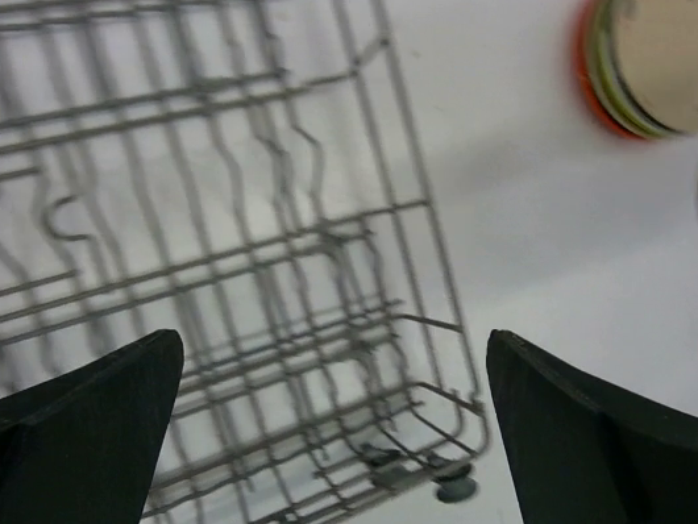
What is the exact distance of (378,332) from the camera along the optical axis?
401mm

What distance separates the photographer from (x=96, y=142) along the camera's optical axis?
1.121 ft

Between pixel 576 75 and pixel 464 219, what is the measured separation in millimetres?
170

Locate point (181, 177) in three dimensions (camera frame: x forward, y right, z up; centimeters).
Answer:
(35.8, -11.6, 5.8)

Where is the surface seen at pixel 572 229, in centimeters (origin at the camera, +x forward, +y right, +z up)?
(45.6, 19.9, 2.9)

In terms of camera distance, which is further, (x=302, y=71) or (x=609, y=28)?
(x=609, y=28)

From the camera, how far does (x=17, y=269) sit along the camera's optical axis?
328mm

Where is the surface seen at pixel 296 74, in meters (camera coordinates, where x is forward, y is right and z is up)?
(0.383, -0.038, 0.138)

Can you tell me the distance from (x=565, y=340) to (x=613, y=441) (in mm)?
412

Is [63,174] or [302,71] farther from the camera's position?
[302,71]

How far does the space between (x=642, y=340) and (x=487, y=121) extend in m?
0.256

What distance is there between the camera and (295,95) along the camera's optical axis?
1.257 ft

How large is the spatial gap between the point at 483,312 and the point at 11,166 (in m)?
0.359

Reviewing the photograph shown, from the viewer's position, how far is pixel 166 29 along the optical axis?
354mm

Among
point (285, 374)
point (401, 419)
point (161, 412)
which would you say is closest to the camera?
point (161, 412)

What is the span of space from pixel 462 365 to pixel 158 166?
280 millimetres

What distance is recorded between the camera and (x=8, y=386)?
1.064 feet

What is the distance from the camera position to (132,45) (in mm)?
348

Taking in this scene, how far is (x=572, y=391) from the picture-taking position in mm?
93

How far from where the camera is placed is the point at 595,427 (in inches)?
3.22

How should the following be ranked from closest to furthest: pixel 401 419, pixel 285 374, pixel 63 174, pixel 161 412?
pixel 161 412, pixel 63 174, pixel 285 374, pixel 401 419

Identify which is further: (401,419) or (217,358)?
(401,419)

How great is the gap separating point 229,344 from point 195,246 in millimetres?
73
